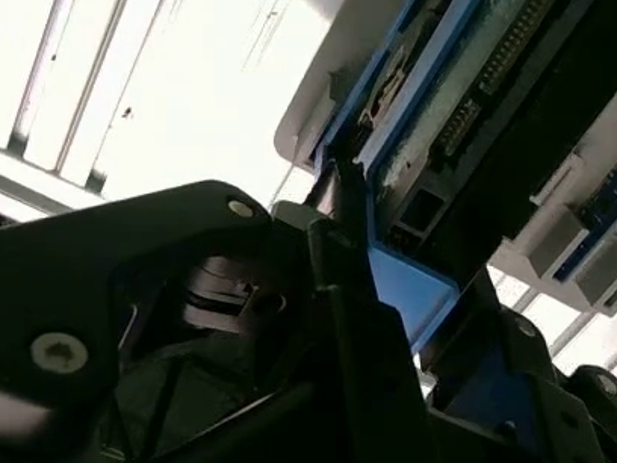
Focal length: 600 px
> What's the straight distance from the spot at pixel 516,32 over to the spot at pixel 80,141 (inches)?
The direct distance between the spot at pixel 516,32 and the spot at pixel 80,141 works out to 9.8 in.
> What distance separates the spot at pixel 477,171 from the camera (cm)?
From where the picture was taken, the spot at pixel 477,171 is about 11.2 cm away.
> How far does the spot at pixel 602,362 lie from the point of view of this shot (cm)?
From the lens, the spot at pixel 602,362 is about 35.8 cm away.
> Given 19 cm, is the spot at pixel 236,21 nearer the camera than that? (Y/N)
N
